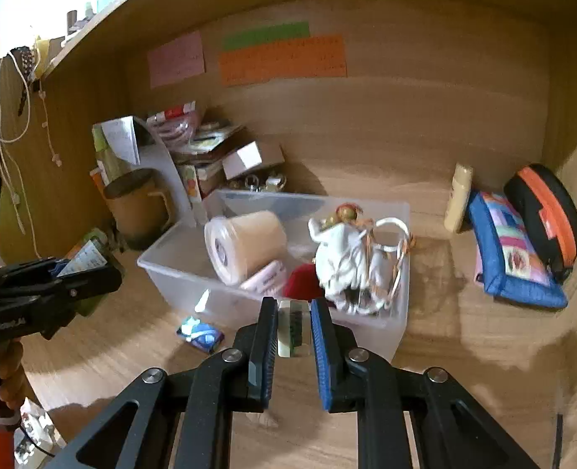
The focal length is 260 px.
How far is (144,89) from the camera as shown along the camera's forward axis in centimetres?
42.5

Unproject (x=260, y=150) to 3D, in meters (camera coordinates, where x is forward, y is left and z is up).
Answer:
(0.360, 0.040, 0.122)

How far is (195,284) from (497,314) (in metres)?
0.317

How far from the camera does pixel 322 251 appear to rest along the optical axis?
256 millimetres

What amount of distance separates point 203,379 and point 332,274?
166 mm

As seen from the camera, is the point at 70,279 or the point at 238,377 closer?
the point at 238,377

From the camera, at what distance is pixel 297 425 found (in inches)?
6.40

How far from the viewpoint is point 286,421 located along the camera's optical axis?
0.167 metres

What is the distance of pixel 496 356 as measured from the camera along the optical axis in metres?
0.170

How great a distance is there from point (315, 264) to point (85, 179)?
1.550 ft

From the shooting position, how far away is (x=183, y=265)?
30.0 cm

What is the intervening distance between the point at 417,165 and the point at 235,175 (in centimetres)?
27.9

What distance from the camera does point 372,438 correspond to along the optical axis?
0.043m

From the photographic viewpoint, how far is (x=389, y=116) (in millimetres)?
322

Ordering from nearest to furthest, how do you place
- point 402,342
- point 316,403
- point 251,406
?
point 251,406, point 316,403, point 402,342

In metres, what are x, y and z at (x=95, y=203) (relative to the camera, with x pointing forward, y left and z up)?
(0.421, 0.396, 0.067)

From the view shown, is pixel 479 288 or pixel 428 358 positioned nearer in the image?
pixel 428 358

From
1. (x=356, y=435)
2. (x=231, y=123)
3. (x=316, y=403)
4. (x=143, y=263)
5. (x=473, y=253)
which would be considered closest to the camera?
(x=356, y=435)

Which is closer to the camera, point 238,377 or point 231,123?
point 238,377

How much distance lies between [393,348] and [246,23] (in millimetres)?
456

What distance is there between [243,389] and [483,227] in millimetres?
314

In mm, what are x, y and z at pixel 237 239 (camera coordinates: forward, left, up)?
(228, 45, -4)

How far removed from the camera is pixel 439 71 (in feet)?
0.828
